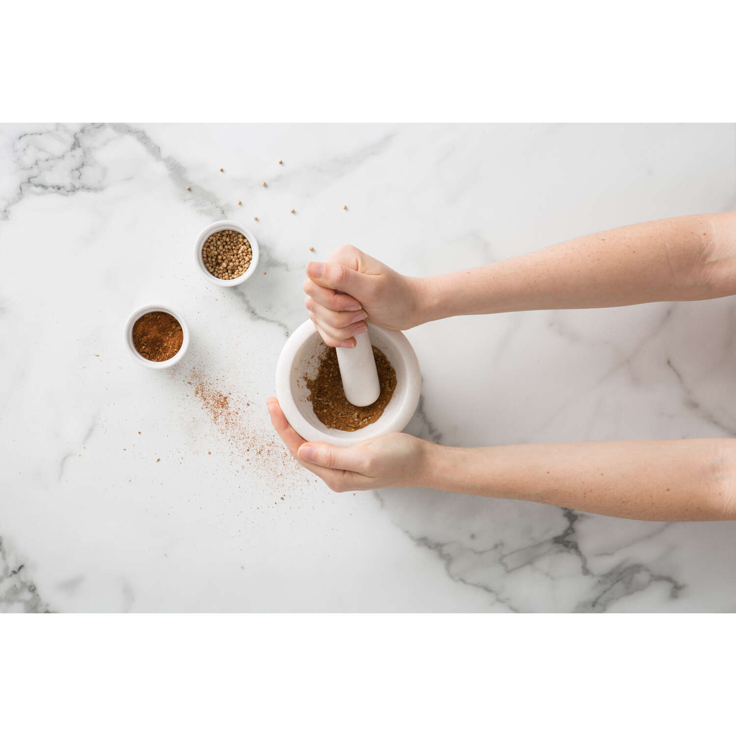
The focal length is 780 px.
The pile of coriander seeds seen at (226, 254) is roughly 6 centimeters across.
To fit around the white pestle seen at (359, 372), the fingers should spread 4 centimeters.
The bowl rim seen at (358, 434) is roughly 15 centimeters across.
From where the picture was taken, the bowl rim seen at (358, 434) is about 83 centimeters away.
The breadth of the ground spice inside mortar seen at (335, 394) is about 9 centimeters.
